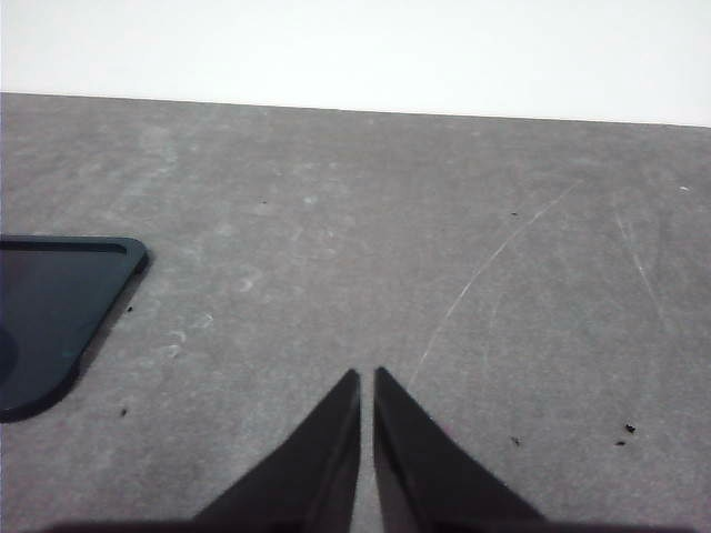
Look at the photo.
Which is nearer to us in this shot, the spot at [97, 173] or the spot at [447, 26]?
the spot at [97, 173]
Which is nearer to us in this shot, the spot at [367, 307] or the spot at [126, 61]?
the spot at [367, 307]
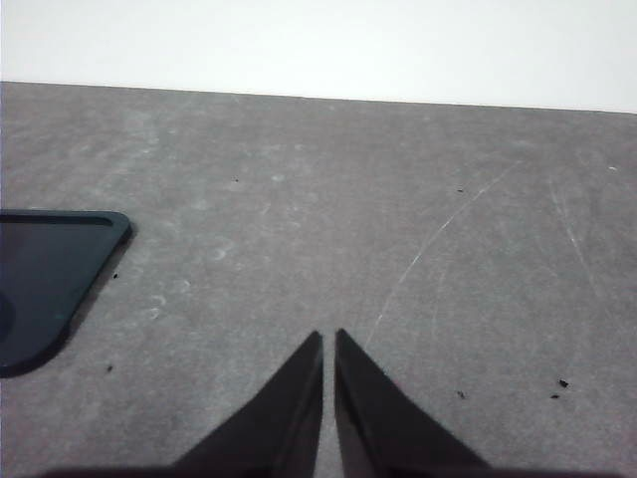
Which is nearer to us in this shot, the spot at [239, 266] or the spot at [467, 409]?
the spot at [467, 409]
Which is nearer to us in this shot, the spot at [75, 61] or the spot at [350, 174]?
the spot at [350, 174]
